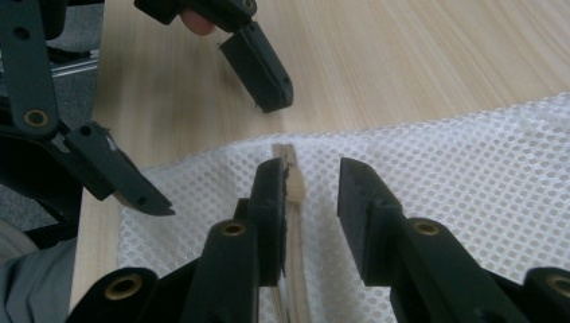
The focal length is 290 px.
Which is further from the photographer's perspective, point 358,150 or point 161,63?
point 161,63

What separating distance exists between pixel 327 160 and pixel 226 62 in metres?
0.092

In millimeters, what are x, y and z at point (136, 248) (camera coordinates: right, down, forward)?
(-65, 38, 128)

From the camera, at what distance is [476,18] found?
7.05 inches

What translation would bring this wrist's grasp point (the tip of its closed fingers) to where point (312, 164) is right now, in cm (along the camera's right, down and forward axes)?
(0.5, -0.7, 2.6)

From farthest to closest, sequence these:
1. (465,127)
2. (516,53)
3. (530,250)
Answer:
(516,53) > (465,127) > (530,250)

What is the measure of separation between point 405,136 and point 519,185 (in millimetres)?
52

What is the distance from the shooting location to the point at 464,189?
5.08 inches

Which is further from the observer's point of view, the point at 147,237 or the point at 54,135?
the point at 147,237

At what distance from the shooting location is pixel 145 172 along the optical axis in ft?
0.471

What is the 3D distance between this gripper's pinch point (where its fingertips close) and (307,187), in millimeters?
19

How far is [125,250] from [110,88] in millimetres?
104

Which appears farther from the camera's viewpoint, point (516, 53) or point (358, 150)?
point (516, 53)

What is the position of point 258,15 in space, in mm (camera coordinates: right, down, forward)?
(-17, -99, 196)

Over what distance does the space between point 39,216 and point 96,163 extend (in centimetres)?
89.4

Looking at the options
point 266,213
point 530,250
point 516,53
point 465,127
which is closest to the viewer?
point 266,213

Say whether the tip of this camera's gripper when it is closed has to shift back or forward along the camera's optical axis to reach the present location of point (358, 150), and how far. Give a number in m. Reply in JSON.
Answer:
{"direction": "forward", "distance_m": 0.030}

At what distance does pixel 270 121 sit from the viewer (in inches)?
6.38

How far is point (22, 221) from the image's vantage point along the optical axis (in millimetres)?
753

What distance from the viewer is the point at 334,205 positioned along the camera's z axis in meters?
0.130

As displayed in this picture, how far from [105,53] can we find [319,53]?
0.140 meters

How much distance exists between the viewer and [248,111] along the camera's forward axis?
0.166 m

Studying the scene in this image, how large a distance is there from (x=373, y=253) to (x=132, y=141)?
0.468 ft

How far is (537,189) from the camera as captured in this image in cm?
12.5

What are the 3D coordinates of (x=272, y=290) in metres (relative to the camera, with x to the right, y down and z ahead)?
(-0.005, 0.051, 0.115)

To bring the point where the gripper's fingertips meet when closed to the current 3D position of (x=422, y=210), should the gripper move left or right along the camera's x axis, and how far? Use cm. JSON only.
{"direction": "right", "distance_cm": 5.1}

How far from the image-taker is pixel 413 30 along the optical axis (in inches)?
7.05
